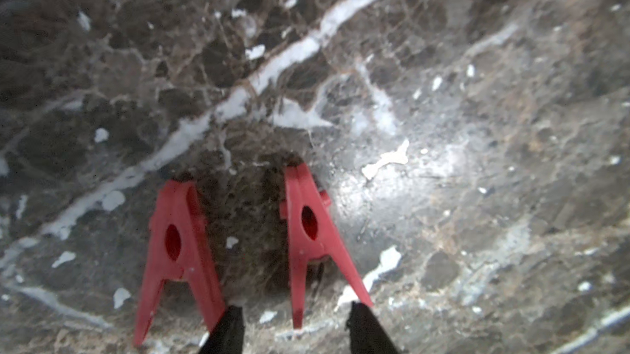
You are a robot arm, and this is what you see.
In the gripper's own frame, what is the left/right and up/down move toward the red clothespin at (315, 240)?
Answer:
Right 0.7 centimetres, up 2.4 centimetres
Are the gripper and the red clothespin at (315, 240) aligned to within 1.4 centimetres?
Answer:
No
